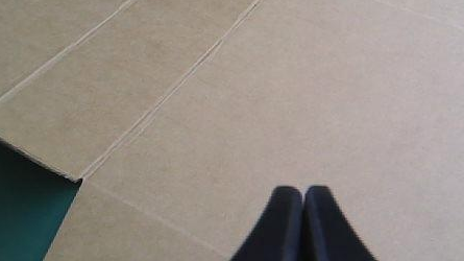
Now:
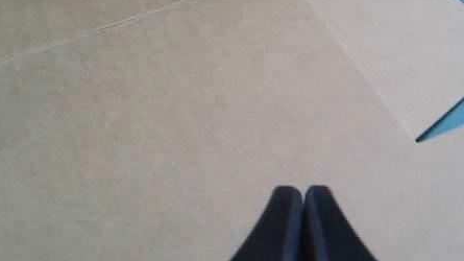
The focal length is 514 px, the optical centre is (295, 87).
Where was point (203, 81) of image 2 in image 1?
[167, 124]
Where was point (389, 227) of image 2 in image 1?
hidden
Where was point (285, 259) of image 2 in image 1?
on the gripper
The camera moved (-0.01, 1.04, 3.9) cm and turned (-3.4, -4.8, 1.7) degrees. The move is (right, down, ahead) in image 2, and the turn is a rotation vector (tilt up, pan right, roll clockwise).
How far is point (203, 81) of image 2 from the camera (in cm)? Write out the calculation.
In image 1: (167, 124)
Lens distortion: small
Corrected for the turn = (167, 124) rotated by (3.4, 4.8, -1.7) degrees = (213, 96)
Shift in y = 96 - 81 = 15 px
Pixels from centre = 96 - 87 = 9 px
Depth = (focal length × move down - pixels from centre × move ahead) / shift = (514 × 1.04 - 9 × 3.9) / 15 = (534.56 - 35.1) / 15 = 499.46 / 15 = 33.3 cm
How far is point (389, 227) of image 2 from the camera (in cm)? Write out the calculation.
In image 1: hidden, so can't triangulate
Estimated depth ≈ 26.6 cm
